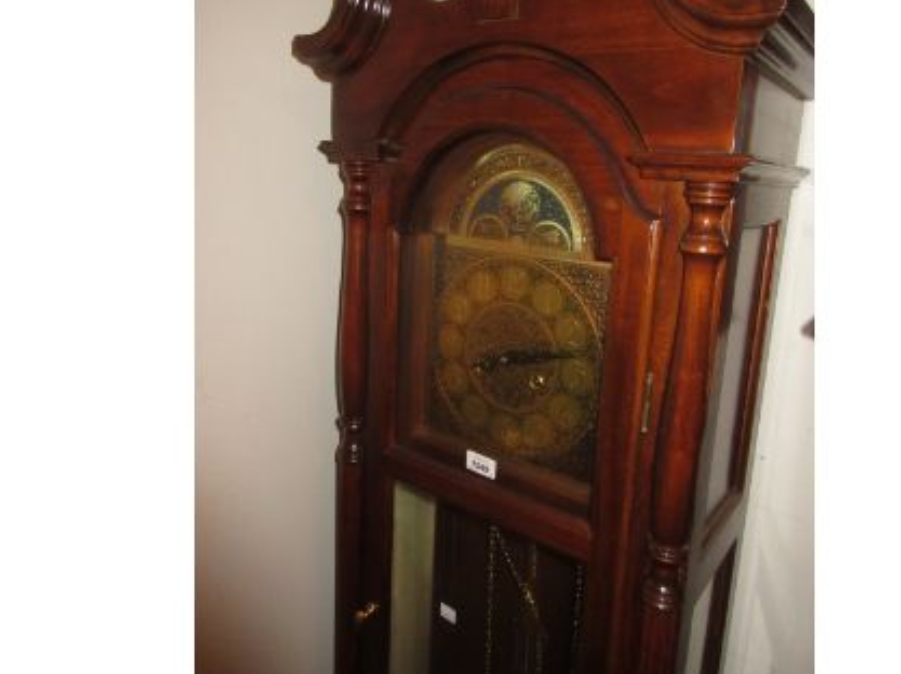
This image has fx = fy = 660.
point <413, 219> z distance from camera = 34 inches
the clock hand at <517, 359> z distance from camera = 32 inches
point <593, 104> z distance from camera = 27 inches
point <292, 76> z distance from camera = 39 inches
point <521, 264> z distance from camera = 31 inches
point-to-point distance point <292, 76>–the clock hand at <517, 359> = 22 inches
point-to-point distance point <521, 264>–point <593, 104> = 8 inches
